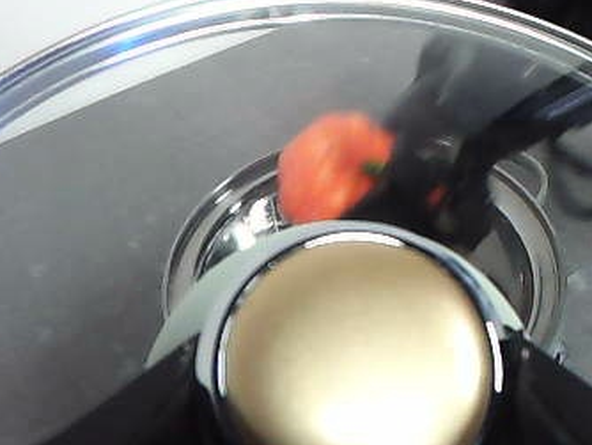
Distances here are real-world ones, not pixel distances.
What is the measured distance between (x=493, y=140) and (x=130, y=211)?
52.4 centimetres

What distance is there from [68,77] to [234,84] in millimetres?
683

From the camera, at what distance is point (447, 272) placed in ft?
0.378

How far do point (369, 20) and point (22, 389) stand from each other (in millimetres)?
507

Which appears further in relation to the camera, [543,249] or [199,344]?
[543,249]

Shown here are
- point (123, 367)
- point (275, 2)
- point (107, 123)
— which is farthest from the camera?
point (107, 123)

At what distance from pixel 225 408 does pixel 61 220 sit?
0.666 m

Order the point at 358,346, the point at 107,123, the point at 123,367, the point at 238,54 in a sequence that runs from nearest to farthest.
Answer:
1. the point at 358,346
2. the point at 123,367
3. the point at 107,123
4. the point at 238,54

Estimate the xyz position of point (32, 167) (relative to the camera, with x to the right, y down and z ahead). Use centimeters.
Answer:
(-25.4, -5.4, 80.2)

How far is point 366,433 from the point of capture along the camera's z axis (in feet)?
0.342

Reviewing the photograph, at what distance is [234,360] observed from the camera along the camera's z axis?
0.110m

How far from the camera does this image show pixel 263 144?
0.780m

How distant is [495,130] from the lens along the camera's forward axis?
10.08 inches

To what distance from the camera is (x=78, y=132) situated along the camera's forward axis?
0.833 metres

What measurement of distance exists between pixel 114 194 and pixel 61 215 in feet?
0.163

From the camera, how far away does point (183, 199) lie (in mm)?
741

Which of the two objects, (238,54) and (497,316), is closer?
(497,316)

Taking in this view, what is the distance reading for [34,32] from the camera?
794mm

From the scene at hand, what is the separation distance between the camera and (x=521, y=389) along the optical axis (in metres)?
0.107

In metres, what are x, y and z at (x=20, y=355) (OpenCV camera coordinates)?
(-0.211, 0.102, 0.643)

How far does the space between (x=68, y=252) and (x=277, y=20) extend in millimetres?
556

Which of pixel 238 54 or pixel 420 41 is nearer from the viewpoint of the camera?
pixel 420 41

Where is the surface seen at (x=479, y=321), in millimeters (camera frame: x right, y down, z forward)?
(26, 14, 112)
